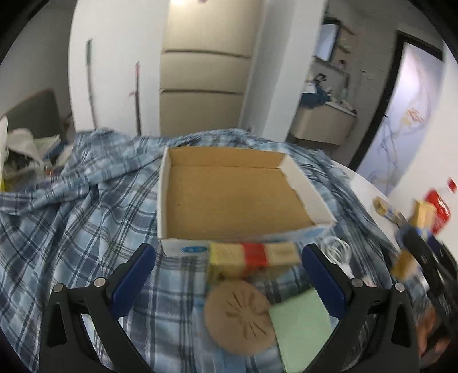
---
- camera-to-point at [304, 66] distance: 37.6 inches.
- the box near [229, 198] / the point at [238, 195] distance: 0.7 inches.
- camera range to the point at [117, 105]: 46.0 inches.
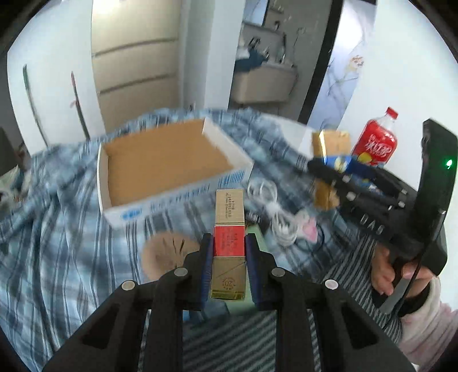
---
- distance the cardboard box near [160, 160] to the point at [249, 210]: 7.6 inches.
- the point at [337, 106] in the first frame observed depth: 48.2 inches.
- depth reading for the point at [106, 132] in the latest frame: 34.9 inches.
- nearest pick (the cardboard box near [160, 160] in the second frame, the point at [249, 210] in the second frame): The point at [249, 210] in the second frame.
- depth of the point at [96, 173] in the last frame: 10.8 inches.
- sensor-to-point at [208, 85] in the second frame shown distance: 45.9 inches.
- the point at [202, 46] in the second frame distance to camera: 38.0 inches.
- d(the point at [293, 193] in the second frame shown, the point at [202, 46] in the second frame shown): 51.8 inches.
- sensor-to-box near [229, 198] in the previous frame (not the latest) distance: 11.0 inches.
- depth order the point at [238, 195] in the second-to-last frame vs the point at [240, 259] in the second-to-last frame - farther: The point at [238, 195] in the second-to-last frame.
